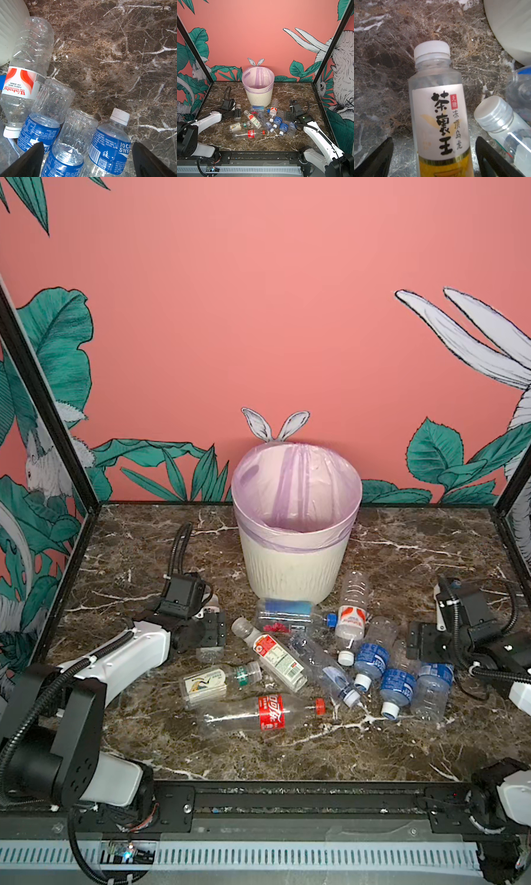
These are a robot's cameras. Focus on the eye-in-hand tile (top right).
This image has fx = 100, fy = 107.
Comparing how far the white-capped tea bottle at (439, 107) and the surface at (367, 98) are from the camera, the farther is the surface at (367, 98).
Along the camera's viewing axis, the surface at (433, 88) is eighty-four millimetres out.
Relative to the camera, the surface at (354, 99) sits at a depth of one hundred seventeen millimetres.
The estimated depth of the surface at (470, 144) from the camera is one hundred forty-eight millimetres.
The distance from the camera to the surface at (404, 152) is one hundred twenty-eight millimetres.
